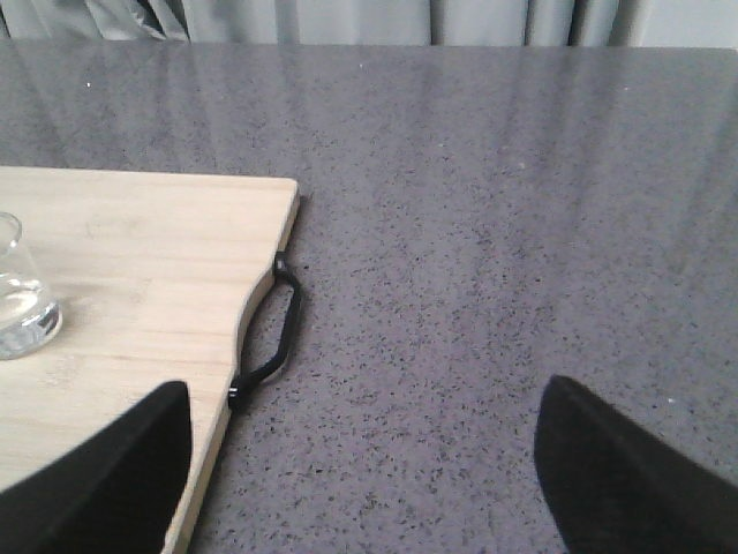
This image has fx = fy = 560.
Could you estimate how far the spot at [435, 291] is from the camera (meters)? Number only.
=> 0.35
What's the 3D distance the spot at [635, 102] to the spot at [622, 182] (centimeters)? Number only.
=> 16
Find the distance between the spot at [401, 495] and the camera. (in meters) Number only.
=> 0.25
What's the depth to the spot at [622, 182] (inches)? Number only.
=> 17
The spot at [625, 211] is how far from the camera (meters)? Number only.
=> 0.42
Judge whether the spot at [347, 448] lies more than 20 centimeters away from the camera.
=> yep
